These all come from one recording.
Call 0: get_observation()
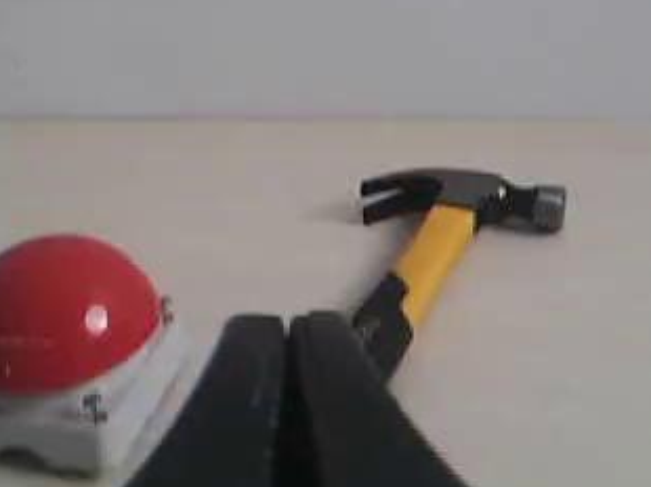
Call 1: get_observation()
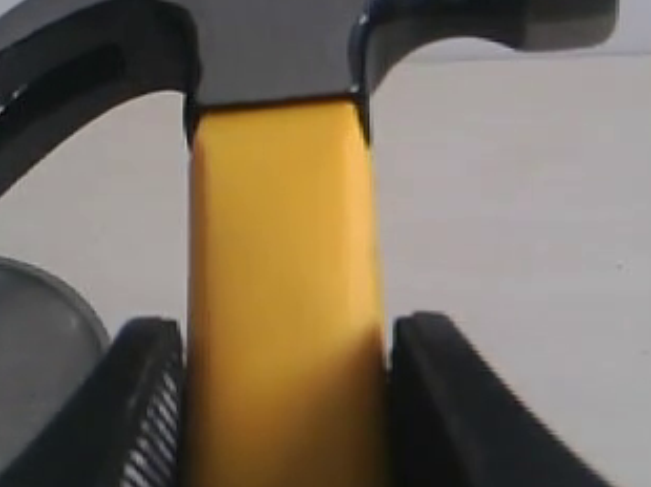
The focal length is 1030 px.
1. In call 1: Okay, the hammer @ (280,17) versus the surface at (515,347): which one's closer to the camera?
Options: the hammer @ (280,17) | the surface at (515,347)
the hammer @ (280,17)
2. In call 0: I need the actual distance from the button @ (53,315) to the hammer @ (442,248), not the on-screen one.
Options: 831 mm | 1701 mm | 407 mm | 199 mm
199 mm
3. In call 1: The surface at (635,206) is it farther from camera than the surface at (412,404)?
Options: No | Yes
Yes
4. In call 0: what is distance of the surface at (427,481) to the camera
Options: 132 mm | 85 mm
85 mm
